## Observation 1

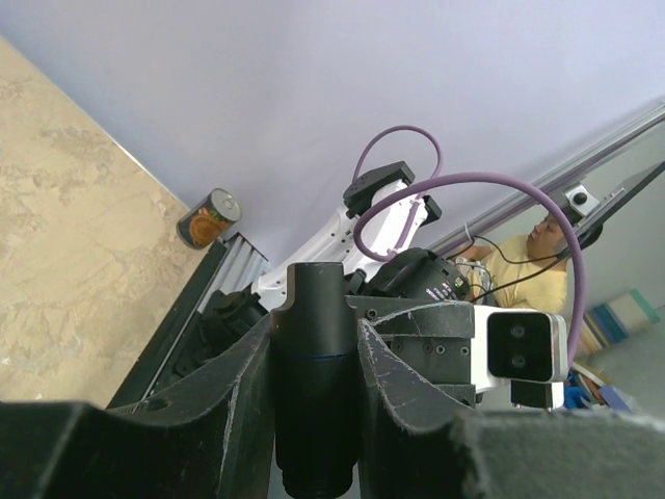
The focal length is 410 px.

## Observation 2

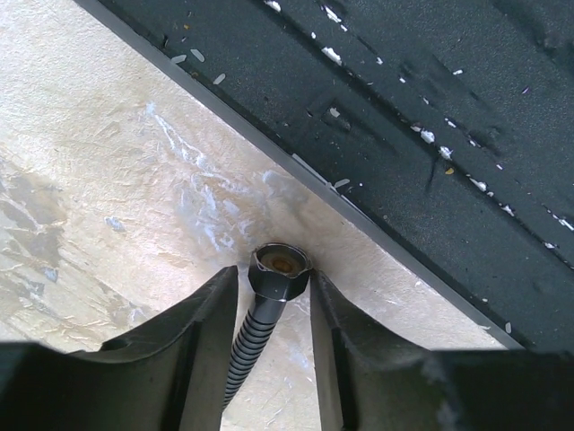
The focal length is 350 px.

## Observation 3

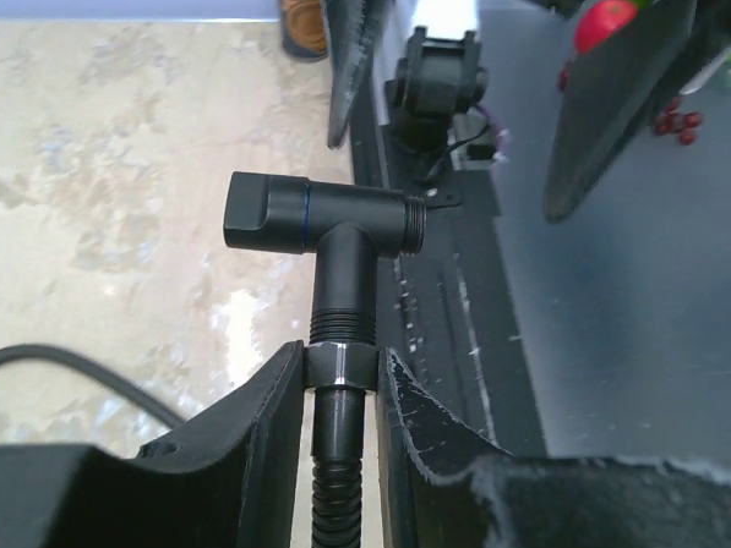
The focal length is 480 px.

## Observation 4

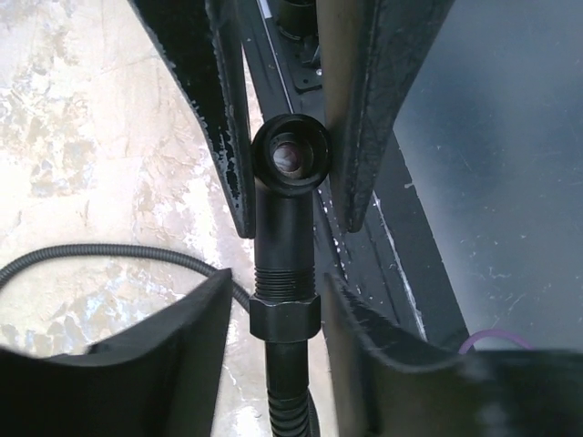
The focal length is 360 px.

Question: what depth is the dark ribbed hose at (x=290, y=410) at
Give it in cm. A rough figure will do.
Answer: 12 cm or so.

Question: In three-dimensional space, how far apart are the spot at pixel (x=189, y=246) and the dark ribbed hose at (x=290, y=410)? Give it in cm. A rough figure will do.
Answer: Roughly 32 cm in a straight line.

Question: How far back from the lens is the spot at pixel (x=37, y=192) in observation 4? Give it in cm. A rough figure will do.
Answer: 43 cm from the camera.

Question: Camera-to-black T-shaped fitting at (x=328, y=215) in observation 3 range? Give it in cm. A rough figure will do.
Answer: Close to 15 cm.

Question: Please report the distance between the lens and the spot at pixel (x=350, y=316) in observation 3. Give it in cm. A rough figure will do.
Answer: Close to 14 cm.

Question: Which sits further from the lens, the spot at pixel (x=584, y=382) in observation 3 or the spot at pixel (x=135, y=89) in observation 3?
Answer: The spot at pixel (x=135, y=89) in observation 3 is deeper.

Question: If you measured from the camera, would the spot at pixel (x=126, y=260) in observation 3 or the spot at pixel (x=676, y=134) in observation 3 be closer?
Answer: The spot at pixel (x=126, y=260) in observation 3, it seems.

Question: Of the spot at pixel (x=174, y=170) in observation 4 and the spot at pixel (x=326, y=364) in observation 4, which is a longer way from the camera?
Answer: The spot at pixel (x=174, y=170) in observation 4 lies farther out.

